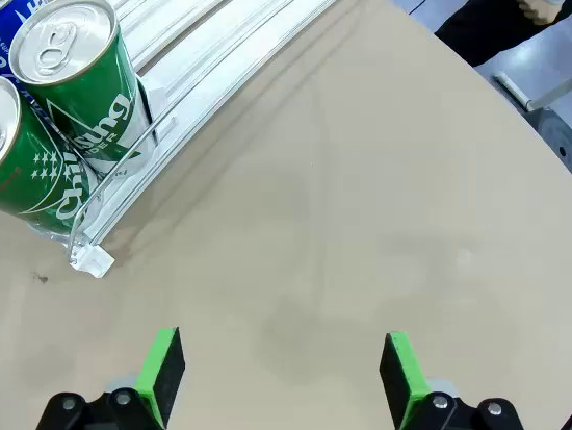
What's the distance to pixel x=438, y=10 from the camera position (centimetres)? Maybe 152.2 cm.
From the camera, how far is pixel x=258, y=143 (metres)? It's 0.281 m away.
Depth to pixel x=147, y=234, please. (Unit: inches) 10.0 in or so.
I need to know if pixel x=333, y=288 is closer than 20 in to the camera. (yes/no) Yes.
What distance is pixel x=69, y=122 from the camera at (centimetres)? 15.6 cm from the camera.
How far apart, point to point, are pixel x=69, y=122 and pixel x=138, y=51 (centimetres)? I'd say 15.2 cm.
